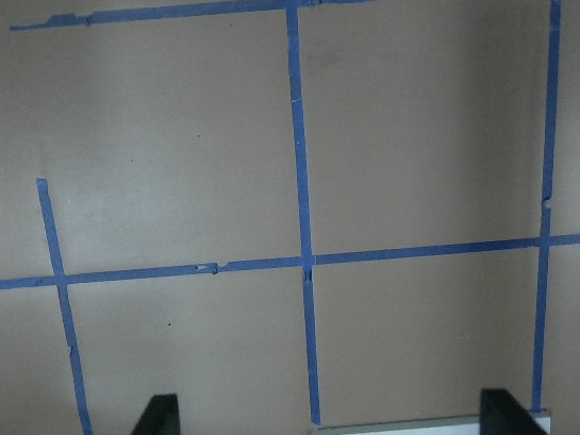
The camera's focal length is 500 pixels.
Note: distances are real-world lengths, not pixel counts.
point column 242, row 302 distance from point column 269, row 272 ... 43 mm
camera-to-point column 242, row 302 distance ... 502 mm
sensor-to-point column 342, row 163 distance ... 474 mm
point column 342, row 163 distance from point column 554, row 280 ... 252 mm
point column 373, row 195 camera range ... 481 mm
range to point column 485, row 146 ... 473 mm
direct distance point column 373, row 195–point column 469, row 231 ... 105 mm
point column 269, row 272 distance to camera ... 496 mm
